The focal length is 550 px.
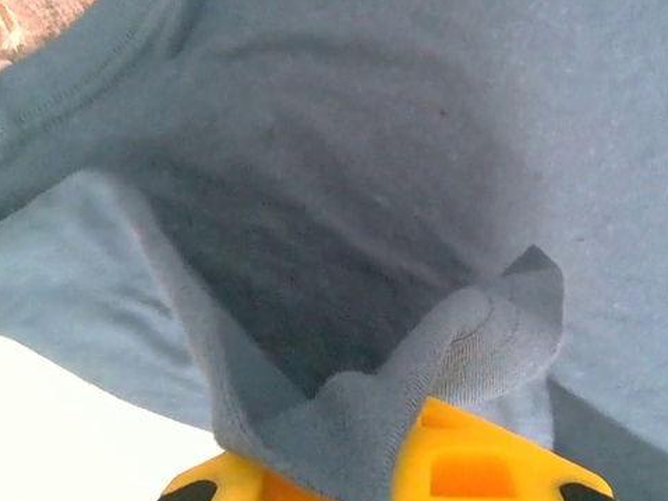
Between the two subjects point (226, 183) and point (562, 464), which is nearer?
point (562, 464)

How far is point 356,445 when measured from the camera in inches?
2.90

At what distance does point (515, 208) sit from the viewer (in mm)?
248

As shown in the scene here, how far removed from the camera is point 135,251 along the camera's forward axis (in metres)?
0.217

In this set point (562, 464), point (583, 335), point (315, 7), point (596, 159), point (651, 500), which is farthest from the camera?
point (651, 500)

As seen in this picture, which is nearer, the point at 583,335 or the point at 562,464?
the point at 562,464

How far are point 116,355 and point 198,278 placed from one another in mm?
44

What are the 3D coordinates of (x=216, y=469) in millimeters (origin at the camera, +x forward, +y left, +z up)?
(69, 14, -27)

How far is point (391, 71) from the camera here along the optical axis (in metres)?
0.227

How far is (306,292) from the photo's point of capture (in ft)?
0.812

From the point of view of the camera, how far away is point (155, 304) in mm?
222

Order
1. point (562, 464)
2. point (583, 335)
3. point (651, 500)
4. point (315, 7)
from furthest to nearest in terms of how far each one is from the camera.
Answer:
1. point (651, 500)
2. point (583, 335)
3. point (315, 7)
4. point (562, 464)

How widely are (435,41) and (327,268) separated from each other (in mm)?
109

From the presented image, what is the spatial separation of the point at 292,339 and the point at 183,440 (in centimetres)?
6.8

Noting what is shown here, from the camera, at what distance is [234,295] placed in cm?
24.4

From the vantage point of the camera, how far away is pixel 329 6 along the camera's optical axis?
0.714 ft

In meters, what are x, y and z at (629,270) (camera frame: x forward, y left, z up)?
(0.263, -0.148, -0.010)

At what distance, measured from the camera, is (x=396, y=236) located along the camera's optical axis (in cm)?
24.6

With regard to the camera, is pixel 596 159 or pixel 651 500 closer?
pixel 596 159

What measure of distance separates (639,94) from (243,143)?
182 mm

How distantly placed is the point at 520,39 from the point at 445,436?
204mm

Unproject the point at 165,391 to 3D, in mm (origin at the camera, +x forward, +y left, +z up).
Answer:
(239, 71, -59)

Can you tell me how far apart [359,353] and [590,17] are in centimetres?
18.5
